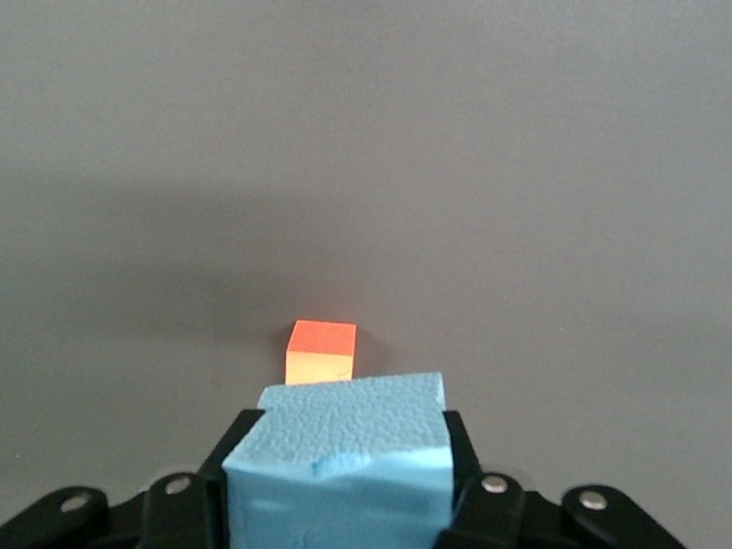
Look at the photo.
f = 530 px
(1) What is the Euclidean distance between the spot at pixel (328, 273) and the blue block at (343, 475) in centimeters? Just the number.
Solution: 40.7
(2) Range to the orange block at (322, 351) in centimeters? Just the number.
Solution: 49.1
(3) Compute the depth of the blue block at (343, 475) in camera coordinates. Use centimeters. Just the number.
Solution: 11.7
